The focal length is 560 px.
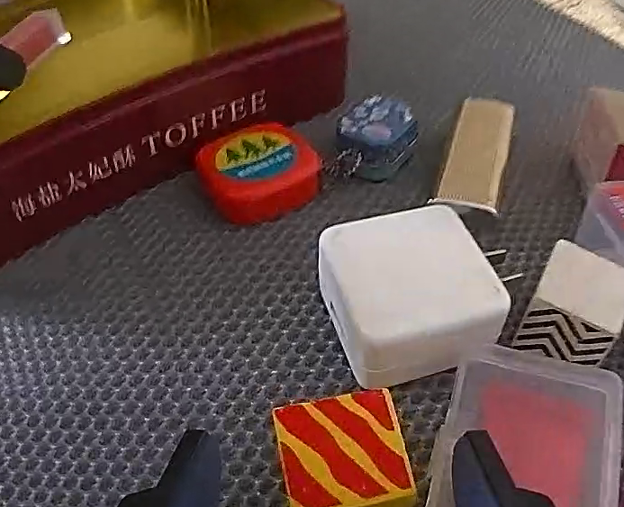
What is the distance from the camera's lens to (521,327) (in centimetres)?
18.2

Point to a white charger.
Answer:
(413, 293)

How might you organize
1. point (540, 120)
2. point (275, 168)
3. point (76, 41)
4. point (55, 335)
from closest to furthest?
point (55, 335)
point (275, 168)
point (540, 120)
point (76, 41)

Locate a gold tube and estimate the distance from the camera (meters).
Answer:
(476,167), 0.234 meters

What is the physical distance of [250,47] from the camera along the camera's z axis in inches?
9.55

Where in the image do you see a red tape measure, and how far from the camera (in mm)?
(257, 171), 240 mm

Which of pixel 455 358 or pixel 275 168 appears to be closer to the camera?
pixel 455 358

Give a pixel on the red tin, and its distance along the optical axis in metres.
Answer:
(125, 176), 0.244 metres

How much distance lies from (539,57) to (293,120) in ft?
0.615

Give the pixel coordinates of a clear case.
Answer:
(530, 455)

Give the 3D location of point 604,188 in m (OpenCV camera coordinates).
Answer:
(0.120, -0.029, 0.206)

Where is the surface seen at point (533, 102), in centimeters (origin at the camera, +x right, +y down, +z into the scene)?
(13.1, -9.3, 30.5)

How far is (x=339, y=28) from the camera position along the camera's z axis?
264mm

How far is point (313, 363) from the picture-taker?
0.639 feet

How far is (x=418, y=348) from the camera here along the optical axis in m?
0.175

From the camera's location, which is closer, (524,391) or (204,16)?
(524,391)

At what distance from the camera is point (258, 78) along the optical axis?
0.255 m

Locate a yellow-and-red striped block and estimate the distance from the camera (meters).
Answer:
(346, 464), 0.141 meters

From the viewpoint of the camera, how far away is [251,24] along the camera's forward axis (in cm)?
33.1

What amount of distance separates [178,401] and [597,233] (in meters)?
0.179

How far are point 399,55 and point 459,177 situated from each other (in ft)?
0.473

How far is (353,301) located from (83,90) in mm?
244

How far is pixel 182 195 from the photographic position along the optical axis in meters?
0.252
